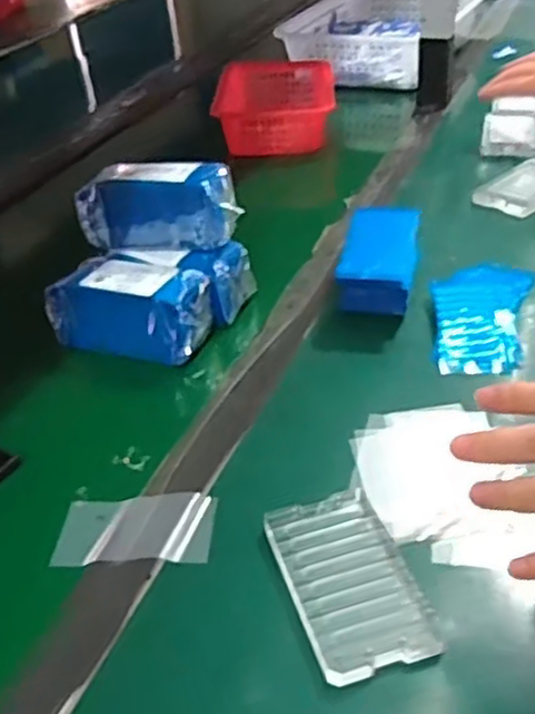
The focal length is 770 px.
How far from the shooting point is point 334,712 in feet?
1.280

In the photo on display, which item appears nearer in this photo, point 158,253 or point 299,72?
point 158,253

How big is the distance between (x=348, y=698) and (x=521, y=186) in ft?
2.021

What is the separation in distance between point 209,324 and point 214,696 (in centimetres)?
33.8

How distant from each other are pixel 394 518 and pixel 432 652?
0.320 feet

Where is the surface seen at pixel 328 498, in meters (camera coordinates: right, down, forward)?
(0.040, 0.093, 0.493)

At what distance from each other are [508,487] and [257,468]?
0.199 m

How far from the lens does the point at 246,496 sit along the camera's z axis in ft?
1.665

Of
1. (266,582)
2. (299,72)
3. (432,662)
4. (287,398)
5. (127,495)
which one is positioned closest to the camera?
(432,662)

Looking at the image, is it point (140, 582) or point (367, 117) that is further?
point (367, 117)

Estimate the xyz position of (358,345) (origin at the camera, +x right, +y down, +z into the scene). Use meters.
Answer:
(0.077, -0.008, 0.645)

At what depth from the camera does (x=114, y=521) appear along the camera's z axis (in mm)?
505

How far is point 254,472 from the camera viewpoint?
1.718 feet

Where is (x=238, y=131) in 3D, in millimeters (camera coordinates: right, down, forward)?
(-37, -282, 995)

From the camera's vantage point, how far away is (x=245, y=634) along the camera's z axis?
425mm

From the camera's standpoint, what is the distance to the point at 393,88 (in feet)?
3.746

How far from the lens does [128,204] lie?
0.666 m

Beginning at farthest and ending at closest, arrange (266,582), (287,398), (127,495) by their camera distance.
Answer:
1. (287,398)
2. (127,495)
3. (266,582)

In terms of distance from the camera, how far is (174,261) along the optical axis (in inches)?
26.48

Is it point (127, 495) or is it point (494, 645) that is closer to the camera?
point (494, 645)

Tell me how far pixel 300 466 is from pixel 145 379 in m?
0.180

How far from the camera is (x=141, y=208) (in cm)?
66.4

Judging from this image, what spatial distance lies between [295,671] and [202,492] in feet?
0.479
